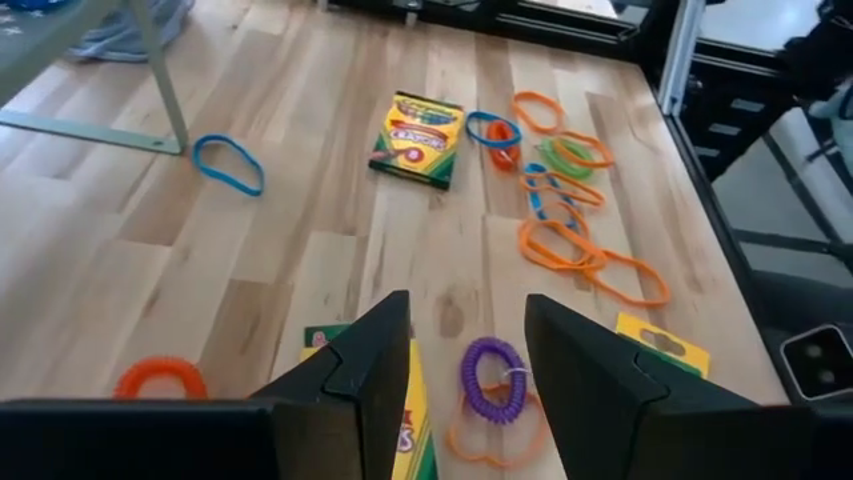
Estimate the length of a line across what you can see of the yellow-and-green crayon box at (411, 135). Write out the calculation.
True size ≈ 6.8 cm
Edges: (382, 127), (455, 148)
Size in the image = √((455 − 382)² + (148 − 127)²) = 76 px
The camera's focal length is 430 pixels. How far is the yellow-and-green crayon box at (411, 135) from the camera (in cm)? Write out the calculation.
Distance = focal length × true size / size in the image = 430 × 6.8 / 76 = 38.5 cm
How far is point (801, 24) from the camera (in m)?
0.639
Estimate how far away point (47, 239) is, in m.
0.282
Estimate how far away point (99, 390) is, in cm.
23.7
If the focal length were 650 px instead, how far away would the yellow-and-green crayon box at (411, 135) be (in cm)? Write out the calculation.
Distance = focal length × true size / size in the image = 650 × 6.8 / 76 = 58.2 cm
